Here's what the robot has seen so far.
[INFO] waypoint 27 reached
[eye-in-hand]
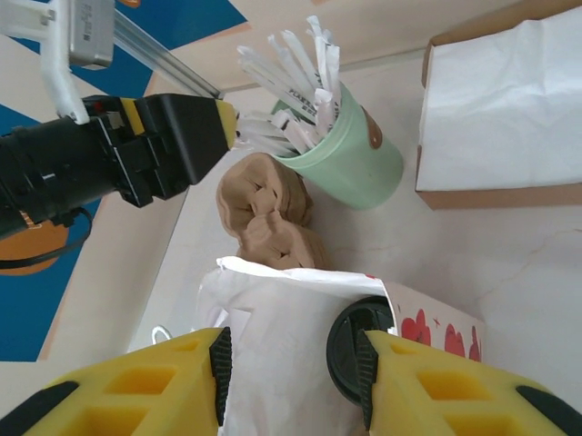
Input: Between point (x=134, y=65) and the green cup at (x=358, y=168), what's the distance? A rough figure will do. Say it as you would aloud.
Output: Fifty-eight centimetres
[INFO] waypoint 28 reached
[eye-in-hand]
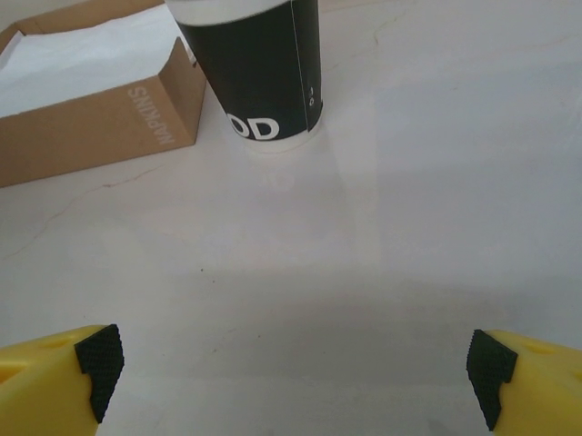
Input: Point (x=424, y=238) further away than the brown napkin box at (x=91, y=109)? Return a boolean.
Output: False
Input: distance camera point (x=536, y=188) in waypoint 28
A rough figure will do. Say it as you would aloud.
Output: Eighteen centimetres
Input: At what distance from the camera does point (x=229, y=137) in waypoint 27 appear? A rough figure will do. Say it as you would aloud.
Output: Twenty-six centimetres
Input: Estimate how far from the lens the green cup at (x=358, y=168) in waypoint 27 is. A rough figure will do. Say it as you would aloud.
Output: Forty centimetres
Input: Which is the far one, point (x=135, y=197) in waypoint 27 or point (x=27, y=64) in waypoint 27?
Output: Point (x=27, y=64) in waypoint 27
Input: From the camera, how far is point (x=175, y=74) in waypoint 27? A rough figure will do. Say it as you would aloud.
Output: Seventy-eight centimetres
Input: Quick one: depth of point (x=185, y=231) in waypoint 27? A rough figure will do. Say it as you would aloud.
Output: Seventy-two centimetres
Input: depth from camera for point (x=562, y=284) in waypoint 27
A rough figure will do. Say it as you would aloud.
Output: Thirty-two centimetres
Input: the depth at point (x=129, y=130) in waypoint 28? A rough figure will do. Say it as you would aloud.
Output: Twenty-six centimetres
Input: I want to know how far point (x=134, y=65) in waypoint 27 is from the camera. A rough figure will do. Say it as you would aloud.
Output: Seventy-three centimetres
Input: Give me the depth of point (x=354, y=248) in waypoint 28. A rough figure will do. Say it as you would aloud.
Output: Eighteen centimetres
